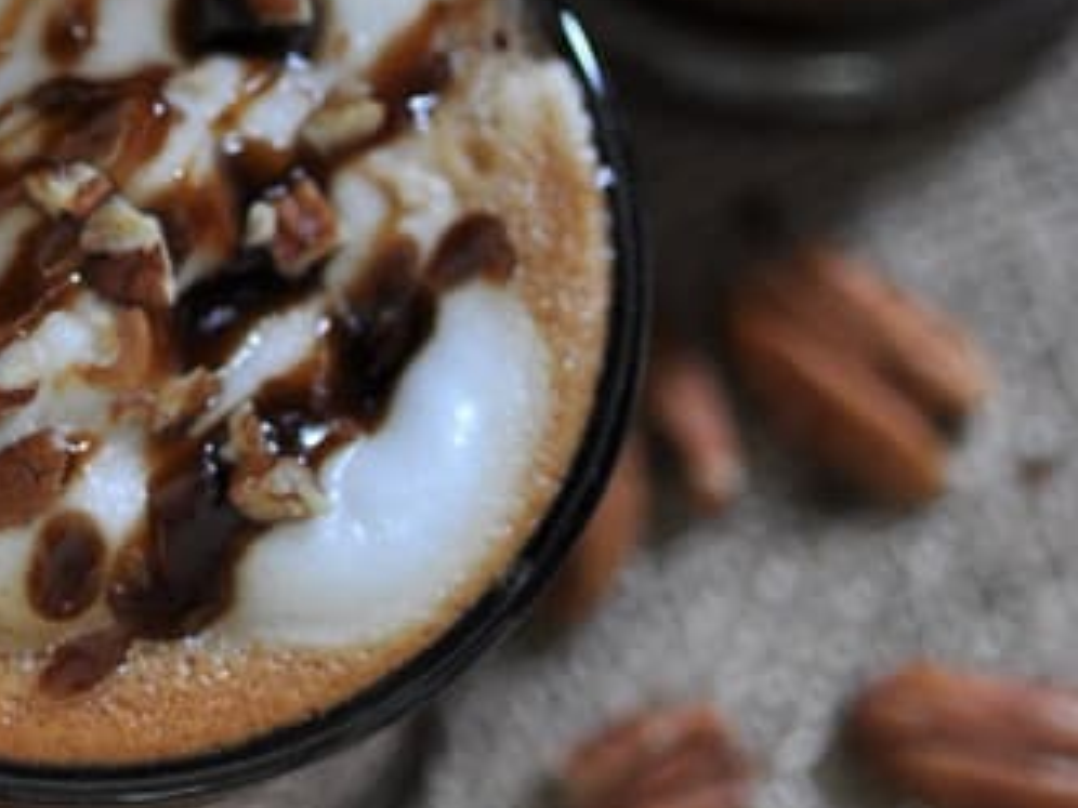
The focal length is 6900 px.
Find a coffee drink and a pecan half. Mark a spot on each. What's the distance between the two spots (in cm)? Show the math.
Coffee drink: at (69, 264), depth ≈ 50.1 cm
Pecan half: at (855, 368), depth ≈ 58.1 cm
Gap in the image plane ≈ 6.7 cm
Depth gap = 58.1 − 50.1 = 8.0 cm
Straight-line distance = √(gap in the image plane² + depth gap²) = √(6.7² + 8.0²) = 10.4 cm
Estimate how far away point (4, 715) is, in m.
0.496
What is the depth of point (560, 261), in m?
0.511
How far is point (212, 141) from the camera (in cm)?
50.8
